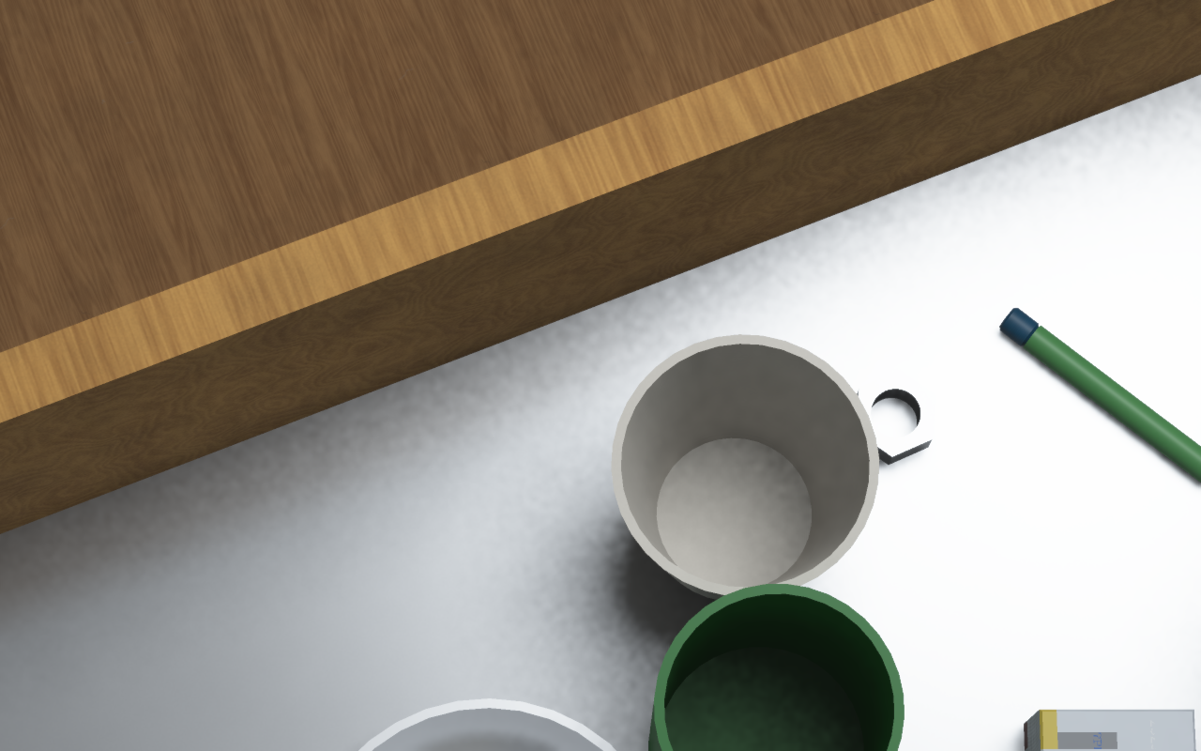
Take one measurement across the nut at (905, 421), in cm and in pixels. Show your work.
Real size ~ 2.7 cm
Edge pixels: (889, 375), (916, 452)
Size in pixels = sqrt((916 - 889)**2 + (452 - 375)**2) = 82 px
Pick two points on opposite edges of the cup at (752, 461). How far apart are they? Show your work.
Real size ~ 8.1 cm
Edge pixels: (614, 485), (875, 441)
Size in pixels = sqrt((875 - 614)**2 + (485 - 441)**2) = 265 px
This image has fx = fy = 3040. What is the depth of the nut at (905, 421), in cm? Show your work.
Depth = focal length * real size / size in pixels = 3040 * 2.7 / 82 = 100.1 cm
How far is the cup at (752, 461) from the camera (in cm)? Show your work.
Depth = focal length * real size / size in pixels = 3040 * 8.1 / 265 = 92.9 cm
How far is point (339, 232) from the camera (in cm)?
90.1
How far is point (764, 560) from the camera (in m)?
1.001
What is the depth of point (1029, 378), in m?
1.019
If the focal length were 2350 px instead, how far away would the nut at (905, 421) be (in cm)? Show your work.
Depth = focal length * real size / size in pixels = 2350 * 2.7 / 82 = 77.4 cm
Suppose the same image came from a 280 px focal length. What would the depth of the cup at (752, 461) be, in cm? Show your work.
Depth = focal length * real size / size in pixels = 280 * 8.1 / 265 = 8.6 cm
